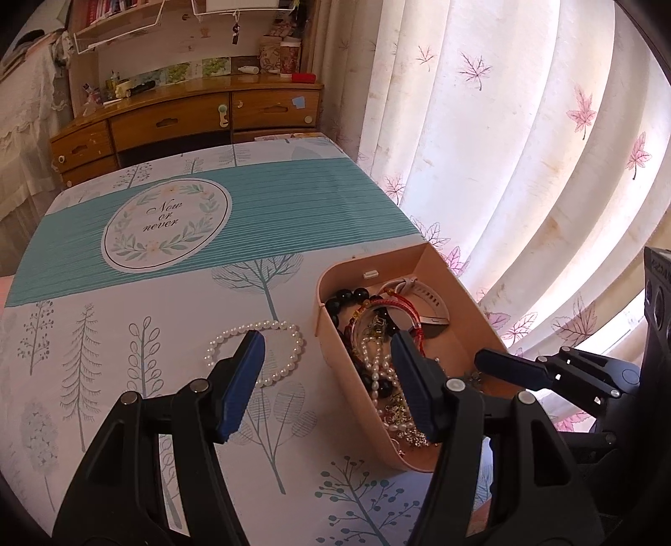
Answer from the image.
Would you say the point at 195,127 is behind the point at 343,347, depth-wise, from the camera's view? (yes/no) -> Yes
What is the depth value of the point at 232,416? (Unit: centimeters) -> 7.0 cm
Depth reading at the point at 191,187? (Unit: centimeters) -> 35.3 cm
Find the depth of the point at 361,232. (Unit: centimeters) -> 32.3 cm
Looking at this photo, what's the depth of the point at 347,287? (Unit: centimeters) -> 23.9 cm
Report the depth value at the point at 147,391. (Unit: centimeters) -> 15.5 cm
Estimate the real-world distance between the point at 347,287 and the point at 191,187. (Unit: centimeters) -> 29.8 cm
